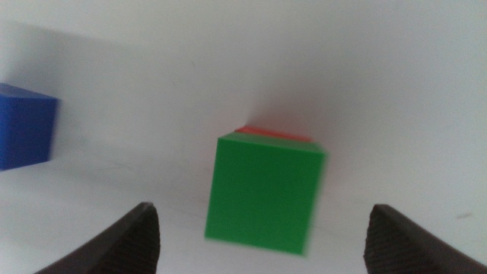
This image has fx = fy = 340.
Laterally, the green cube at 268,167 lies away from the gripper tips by 6 mm right.
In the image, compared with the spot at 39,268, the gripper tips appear higher.
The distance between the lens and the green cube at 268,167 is 174 mm.
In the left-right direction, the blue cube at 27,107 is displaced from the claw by 166 mm left.
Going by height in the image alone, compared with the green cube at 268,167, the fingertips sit lower.
